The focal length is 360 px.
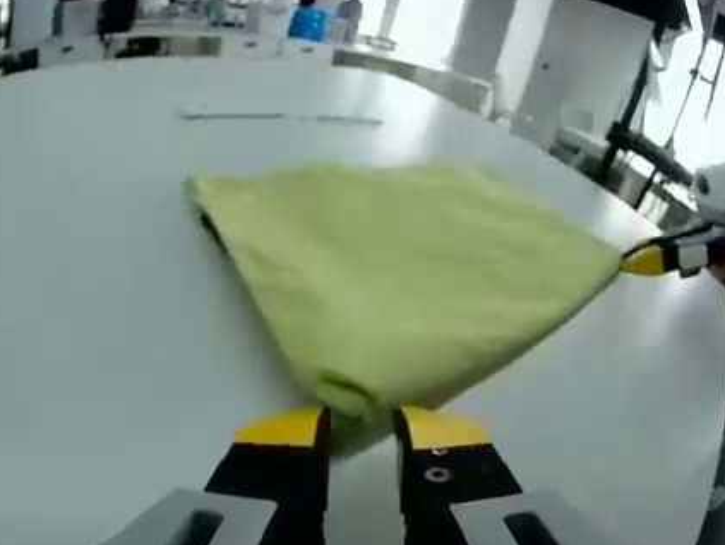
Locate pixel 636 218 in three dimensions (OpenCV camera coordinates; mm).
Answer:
(515, -95, 533)

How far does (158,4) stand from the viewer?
3.623 m

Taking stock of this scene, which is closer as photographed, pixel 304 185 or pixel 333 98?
pixel 304 185

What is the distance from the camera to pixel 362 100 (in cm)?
61.4

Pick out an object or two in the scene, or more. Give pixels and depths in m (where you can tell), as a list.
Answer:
- yellow garment (395,264): 0.213 m
- white table (2,316)
- thin pale strip (251,115): 0.405 m

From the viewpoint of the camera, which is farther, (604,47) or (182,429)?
(604,47)

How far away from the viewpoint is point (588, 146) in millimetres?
1766

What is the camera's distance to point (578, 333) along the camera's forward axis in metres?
0.224

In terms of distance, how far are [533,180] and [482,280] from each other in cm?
34.7

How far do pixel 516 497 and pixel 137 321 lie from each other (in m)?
0.162

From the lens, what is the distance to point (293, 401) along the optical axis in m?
0.138

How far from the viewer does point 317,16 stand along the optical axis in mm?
2079

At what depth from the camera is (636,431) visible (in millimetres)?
156

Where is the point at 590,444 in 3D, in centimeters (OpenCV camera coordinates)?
(12.1, 9.3, 15.0)

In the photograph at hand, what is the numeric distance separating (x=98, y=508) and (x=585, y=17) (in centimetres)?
526.5

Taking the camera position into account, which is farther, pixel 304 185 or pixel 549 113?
pixel 549 113

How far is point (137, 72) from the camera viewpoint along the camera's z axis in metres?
0.526

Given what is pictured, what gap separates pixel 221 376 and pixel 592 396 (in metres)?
0.204
